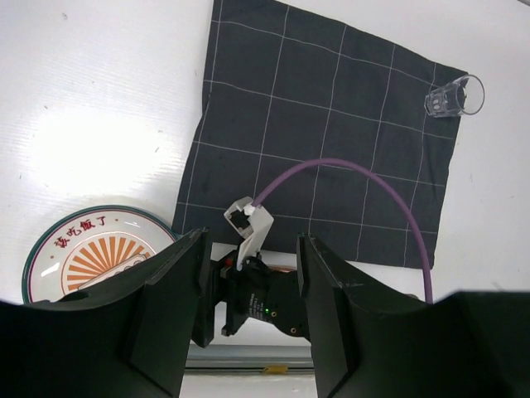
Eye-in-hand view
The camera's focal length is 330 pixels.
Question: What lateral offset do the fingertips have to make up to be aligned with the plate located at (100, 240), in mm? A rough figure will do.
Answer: Should be 213 millimetres left.

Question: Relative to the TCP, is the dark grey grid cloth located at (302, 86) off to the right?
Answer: yep

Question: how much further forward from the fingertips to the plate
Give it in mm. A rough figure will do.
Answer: 149 millimetres ahead.

